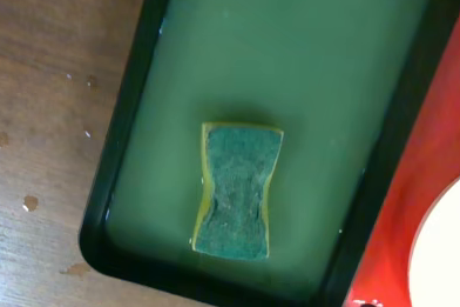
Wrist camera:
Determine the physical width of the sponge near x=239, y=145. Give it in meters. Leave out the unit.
0.05

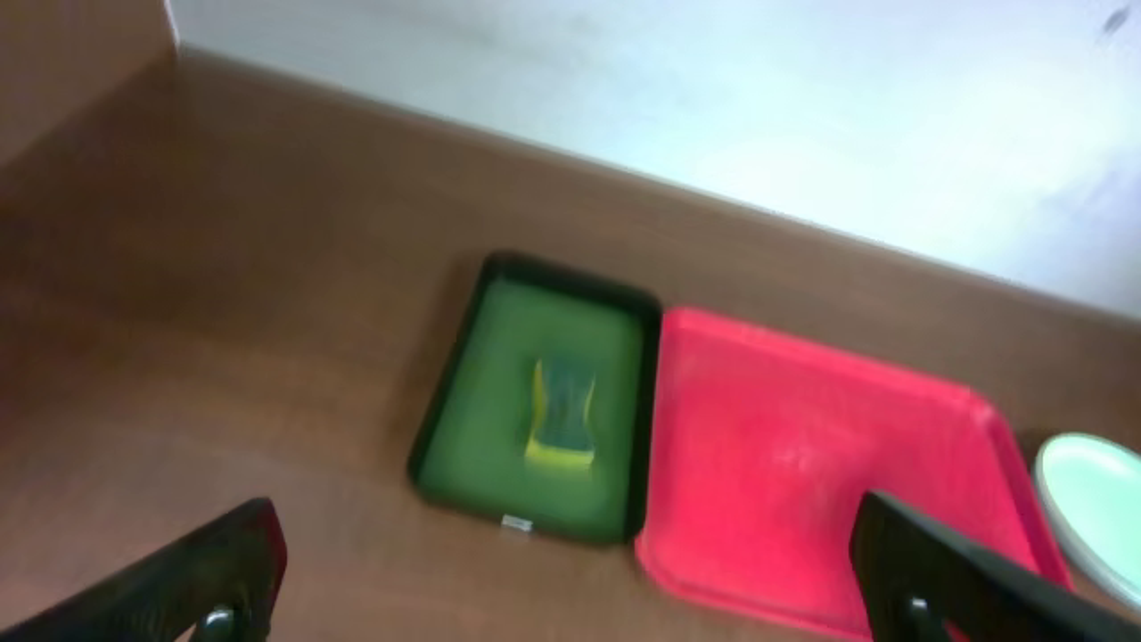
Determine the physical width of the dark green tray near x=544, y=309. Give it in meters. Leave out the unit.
0.19

